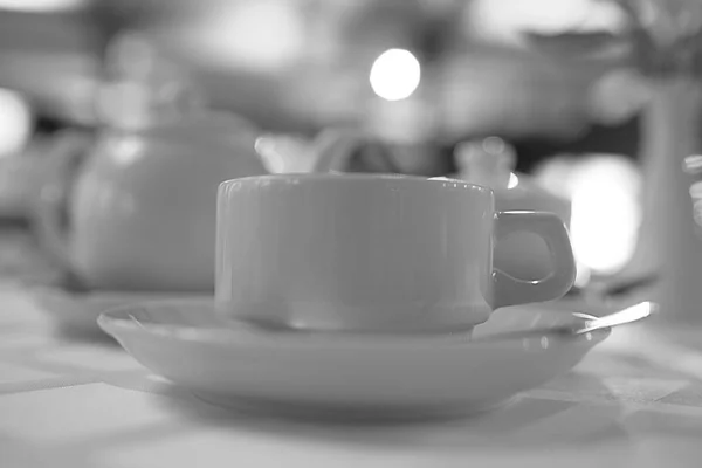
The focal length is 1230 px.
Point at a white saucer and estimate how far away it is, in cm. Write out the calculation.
Pixel: (344, 360)
Edge pixels: (98, 322), (579, 360)
Size in the image = sqrt((579 - 98)^2 + (360 - 322)^2) = 482 px
True size ≈ 13.0 cm
Distance from the camera = focal length * true size / size in the image = 1230 * 13.0 / 482 = 33.2 cm
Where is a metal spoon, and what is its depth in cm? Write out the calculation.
Pixel: (583, 324)
Edge pixels: (473, 341), (658, 308)
Size in the image = sqrt((658 - 473)^2 + (341 - 308)^2) = 188 px
True size ≈ 5.6 cm
Distance from the camera = focal length * true size / size in the image = 1230 * 5.6 / 188 = 36.6 cm
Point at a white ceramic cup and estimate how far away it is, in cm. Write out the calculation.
Pixel: (373, 254)
Edge pixels: (219, 247), (573, 261)
Size in the image = sqrt((573 - 219)^2 + (261 - 247)^2) = 354 px
True size ≈ 10.9 cm
Distance from the camera = focal length * true size / size in the image = 1230 * 10.9 / 354 = 37.9 cm
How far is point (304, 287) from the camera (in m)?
0.372
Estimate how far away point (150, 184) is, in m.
0.569
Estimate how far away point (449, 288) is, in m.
0.379
